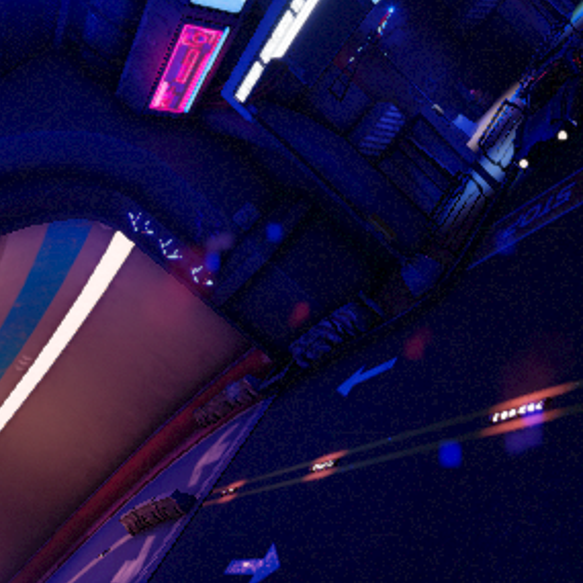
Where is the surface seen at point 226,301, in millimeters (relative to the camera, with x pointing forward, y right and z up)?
(24236, -2288, -444)

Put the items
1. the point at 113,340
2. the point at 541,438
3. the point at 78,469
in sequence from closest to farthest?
the point at 541,438 < the point at 113,340 < the point at 78,469

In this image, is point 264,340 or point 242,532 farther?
point 264,340

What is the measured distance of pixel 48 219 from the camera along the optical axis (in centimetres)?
2429

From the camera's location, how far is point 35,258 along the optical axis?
1110 inches

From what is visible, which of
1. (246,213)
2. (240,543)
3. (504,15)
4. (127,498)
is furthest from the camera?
(127,498)

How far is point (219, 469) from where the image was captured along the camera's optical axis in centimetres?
2280

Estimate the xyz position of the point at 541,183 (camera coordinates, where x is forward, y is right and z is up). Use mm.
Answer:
(16501, 6467, 2756)

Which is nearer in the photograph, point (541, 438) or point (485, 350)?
point (541, 438)

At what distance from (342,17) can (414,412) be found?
800 centimetres

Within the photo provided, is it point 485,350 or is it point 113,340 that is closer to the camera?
point 485,350

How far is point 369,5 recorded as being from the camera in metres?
13.0

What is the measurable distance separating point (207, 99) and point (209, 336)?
11224 mm

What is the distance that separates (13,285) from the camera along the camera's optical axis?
29447 mm

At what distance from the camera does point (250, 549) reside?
14.7m

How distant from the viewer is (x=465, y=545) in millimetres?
8187

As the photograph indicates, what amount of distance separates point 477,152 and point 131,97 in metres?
12.7

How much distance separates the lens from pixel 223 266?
2362cm

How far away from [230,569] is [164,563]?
6.09 meters

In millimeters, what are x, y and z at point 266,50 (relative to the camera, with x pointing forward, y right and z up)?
(15087, -475, 5351)

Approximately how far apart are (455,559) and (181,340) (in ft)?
76.7

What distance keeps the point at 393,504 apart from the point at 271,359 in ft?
52.2

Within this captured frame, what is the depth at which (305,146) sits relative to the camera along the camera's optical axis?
20925 mm
